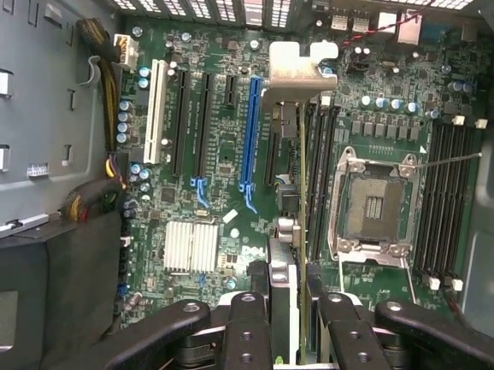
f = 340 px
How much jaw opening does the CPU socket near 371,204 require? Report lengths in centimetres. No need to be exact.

Around 8 centimetres

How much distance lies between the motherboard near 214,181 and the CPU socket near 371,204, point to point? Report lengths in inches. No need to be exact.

Around 6 inches

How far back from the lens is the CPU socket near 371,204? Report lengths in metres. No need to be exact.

Around 0.30 metres

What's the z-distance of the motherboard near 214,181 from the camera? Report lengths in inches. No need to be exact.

Around 12 inches

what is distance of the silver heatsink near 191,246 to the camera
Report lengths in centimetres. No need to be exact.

Around 29 centimetres

